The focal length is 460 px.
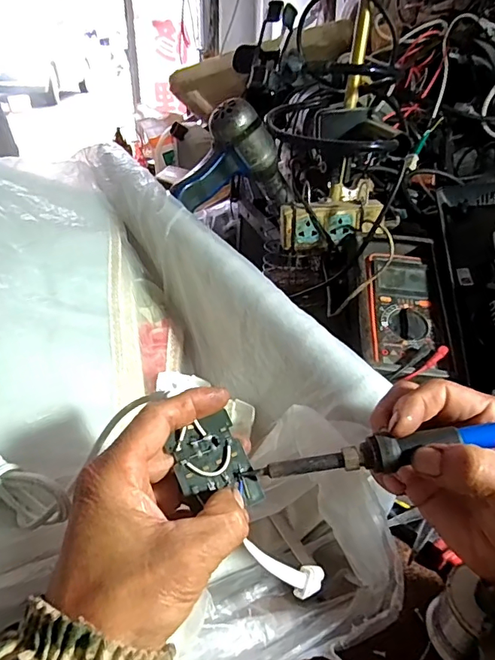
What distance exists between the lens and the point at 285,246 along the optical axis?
0.605 meters

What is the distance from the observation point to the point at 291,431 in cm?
32.9

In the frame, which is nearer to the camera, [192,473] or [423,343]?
[192,473]

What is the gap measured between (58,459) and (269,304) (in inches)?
8.07

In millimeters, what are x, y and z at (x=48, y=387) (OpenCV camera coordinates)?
(-148, 43, 344)

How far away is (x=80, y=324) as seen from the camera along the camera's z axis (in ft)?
1.353

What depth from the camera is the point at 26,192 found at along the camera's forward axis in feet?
1.720

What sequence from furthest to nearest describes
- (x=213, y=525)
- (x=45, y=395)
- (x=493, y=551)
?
1. (x=45, y=395)
2. (x=493, y=551)
3. (x=213, y=525)

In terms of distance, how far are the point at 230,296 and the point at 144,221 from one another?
16.7cm

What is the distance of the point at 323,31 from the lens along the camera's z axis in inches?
54.65

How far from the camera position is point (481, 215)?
0.644 m

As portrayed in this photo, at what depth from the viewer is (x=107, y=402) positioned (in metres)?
0.370

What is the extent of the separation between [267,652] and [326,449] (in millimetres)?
132

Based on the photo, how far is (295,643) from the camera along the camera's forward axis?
0.301 metres

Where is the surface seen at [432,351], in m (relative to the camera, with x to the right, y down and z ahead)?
(0.198, 0.023, 0.496)

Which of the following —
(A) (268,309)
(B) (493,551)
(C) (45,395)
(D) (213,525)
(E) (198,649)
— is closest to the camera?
(D) (213,525)

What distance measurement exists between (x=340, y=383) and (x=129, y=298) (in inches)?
9.55

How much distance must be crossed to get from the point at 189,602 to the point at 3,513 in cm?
13.2

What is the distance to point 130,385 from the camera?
15.91 inches

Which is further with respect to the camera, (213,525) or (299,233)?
(299,233)

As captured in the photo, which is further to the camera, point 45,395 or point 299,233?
point 299,233

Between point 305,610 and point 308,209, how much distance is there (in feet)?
1.428

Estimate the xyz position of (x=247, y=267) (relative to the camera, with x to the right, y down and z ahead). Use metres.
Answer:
(0.000, -0.060, 0.439)
